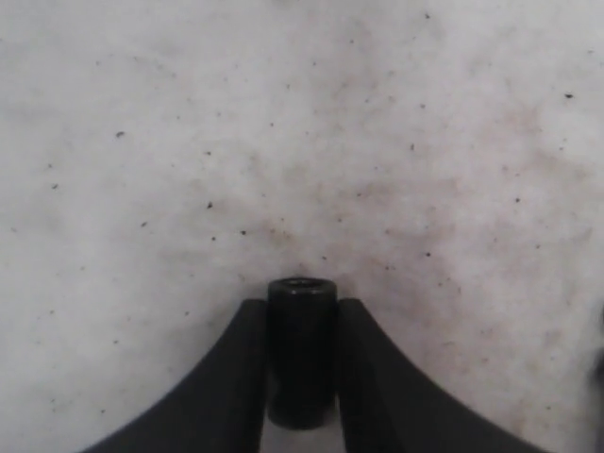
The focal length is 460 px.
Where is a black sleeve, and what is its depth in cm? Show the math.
Pixel: (302, 359)
Opposite edges: (302, 277), (302, 429)
Span in pixels = 429 - 277 = 152 px
Physical span ≈ 3.4 cm
Distance = focal length × physical span / span in pixels = 460 × 3.4 / 152 = 10.3 cm
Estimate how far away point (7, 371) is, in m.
0.116
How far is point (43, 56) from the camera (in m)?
0.114
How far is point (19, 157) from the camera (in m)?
0.115
